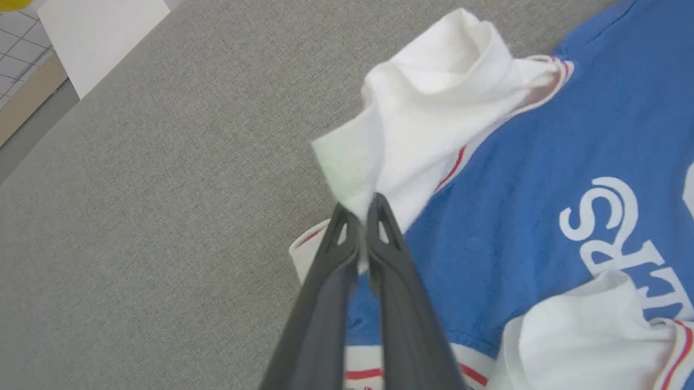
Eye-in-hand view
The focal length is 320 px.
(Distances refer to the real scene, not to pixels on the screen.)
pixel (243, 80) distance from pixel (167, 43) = 8 centimetres
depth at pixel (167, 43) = 25 centimetres
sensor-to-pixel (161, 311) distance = 23 centimetres
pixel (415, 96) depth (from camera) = 13 centimetres
